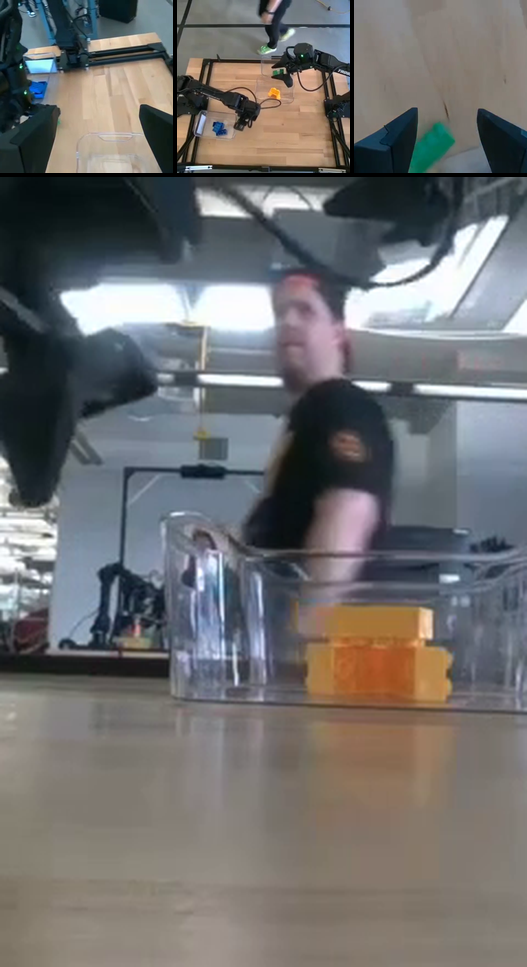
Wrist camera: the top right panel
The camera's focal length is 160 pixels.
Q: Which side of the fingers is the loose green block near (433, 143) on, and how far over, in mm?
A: 12mm left.
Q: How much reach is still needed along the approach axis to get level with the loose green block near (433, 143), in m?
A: 0.069m.
